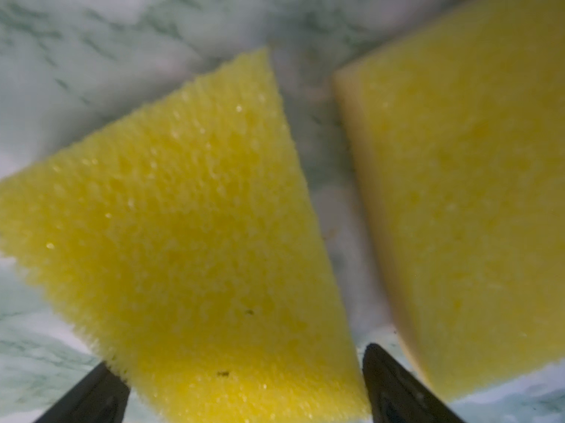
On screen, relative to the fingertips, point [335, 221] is higher.
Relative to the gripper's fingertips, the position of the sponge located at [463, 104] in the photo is higher.
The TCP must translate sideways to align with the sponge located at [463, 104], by 4.4 cm to the right.
